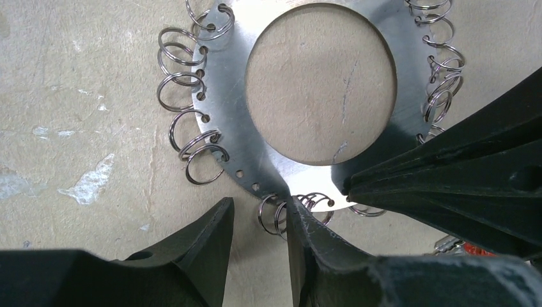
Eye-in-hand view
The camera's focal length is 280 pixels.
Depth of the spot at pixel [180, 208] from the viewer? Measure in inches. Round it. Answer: Roughly 6 inches.
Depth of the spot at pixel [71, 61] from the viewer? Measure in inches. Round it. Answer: Roughly 5 inches.
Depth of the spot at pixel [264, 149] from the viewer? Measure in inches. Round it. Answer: Roughly 6 inches.
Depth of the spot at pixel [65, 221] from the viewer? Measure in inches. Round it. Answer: Roughly 5 inches.
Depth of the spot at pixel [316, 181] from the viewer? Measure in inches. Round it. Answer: Roughly 6 inches.
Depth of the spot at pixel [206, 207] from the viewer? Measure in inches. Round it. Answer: Roughly 6 inches.
